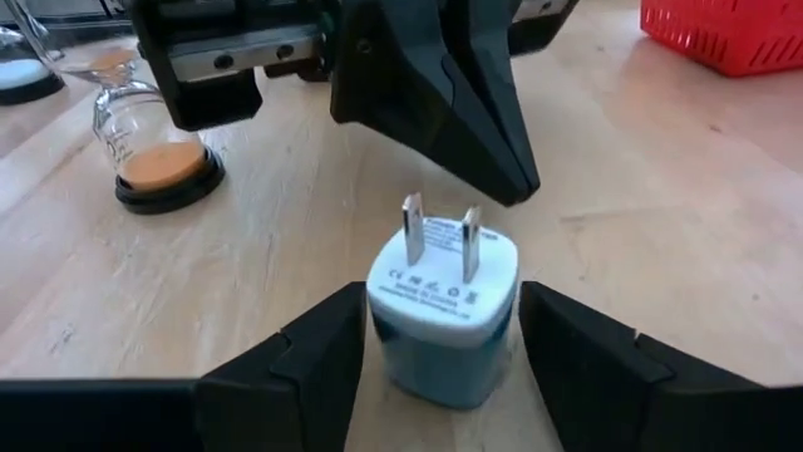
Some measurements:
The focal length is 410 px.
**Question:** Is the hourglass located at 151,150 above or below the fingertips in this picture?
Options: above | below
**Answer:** above

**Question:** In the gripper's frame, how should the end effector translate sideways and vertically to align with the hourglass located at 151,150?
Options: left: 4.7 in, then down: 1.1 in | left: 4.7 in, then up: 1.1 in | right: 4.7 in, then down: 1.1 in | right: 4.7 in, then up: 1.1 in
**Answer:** left: 4.7 in, then up: 1.1 in

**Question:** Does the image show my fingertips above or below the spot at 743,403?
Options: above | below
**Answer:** above

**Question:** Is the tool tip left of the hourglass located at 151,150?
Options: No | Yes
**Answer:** No

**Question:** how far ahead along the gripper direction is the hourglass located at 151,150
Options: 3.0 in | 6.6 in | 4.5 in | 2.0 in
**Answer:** 3.0 in

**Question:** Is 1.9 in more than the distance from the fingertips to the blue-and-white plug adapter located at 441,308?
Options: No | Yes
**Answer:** Yes

